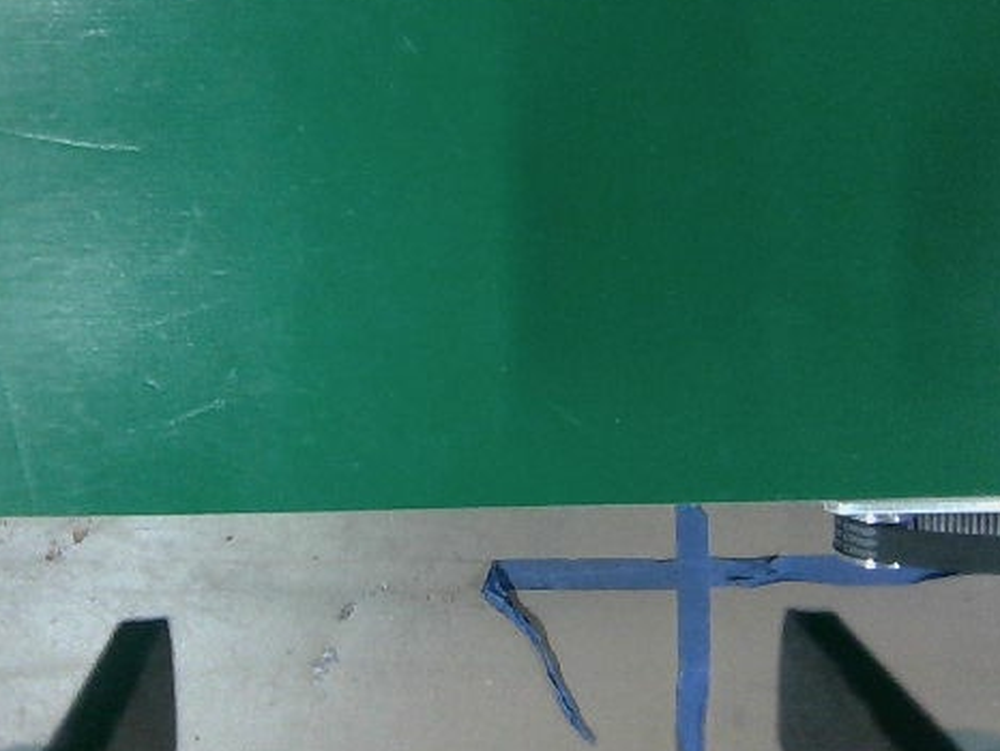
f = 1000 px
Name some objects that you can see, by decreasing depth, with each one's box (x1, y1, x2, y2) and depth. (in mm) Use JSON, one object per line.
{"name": "blue tape", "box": [494, 556, 948, 592], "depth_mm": 321}
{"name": "blue tape", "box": [481, 564, 594, 742], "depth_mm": 320}

